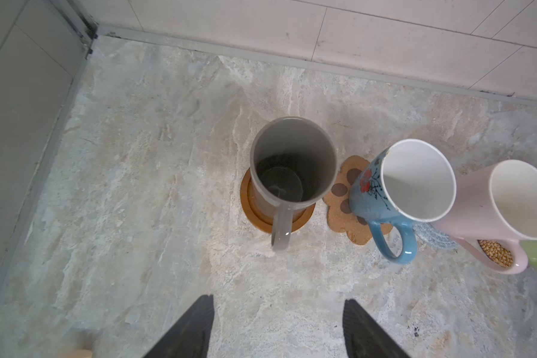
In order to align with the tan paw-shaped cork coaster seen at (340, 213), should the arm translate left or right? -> Right
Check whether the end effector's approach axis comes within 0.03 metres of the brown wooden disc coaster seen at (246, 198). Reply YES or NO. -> NO
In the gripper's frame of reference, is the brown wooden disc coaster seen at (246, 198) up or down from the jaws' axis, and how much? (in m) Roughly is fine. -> Down by 0.05 metres
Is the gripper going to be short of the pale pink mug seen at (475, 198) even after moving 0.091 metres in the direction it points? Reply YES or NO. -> YES
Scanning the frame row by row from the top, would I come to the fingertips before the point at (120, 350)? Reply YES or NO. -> YES
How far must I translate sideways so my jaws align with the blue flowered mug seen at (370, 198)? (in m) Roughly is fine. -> Right by 0.10 metres
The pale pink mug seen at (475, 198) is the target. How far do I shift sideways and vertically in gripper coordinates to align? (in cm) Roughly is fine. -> Right by 23 centimetres; down by 3 centimetres
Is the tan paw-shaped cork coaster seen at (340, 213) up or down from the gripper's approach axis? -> Down
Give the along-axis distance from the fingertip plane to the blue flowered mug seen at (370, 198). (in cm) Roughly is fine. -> Around 13 centimetres
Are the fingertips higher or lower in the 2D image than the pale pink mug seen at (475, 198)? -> Lower
